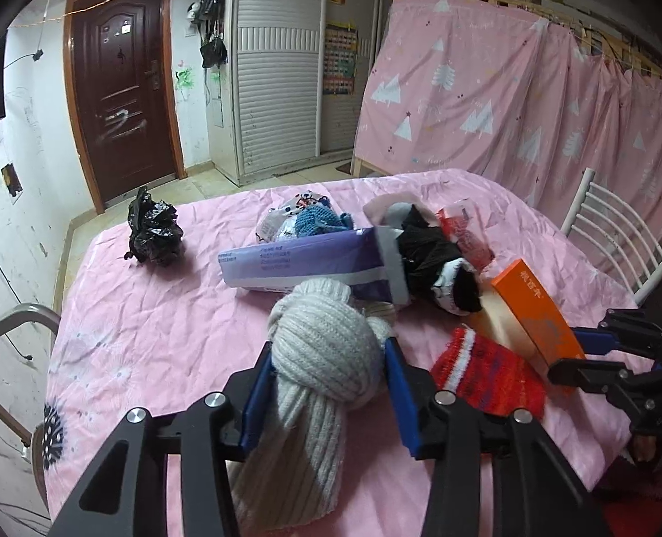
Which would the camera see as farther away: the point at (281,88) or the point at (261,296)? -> the point at (281,88)
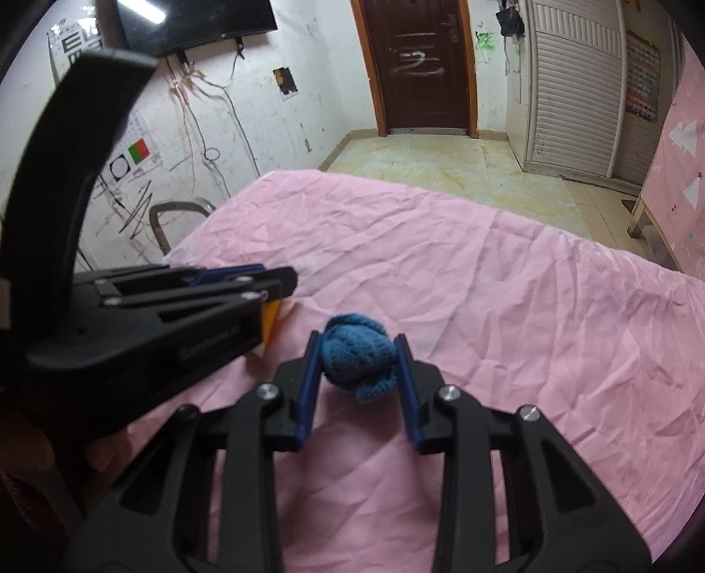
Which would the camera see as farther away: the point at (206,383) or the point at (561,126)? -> the point at (561,126)
